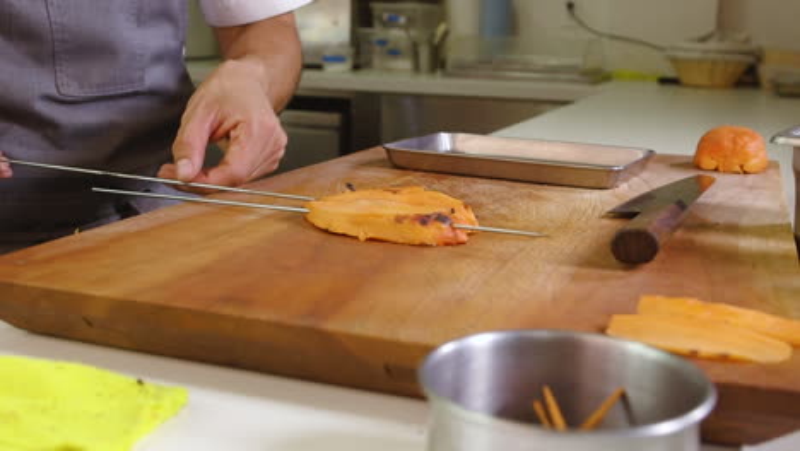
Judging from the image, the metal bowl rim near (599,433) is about 14.8 cm long.
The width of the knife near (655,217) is 3.7 cm.
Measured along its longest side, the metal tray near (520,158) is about 25.2 cm.
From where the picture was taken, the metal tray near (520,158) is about 138.9 cm away.
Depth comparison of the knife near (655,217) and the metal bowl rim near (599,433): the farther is the knife.
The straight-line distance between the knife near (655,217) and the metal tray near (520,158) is 35.1 cm.
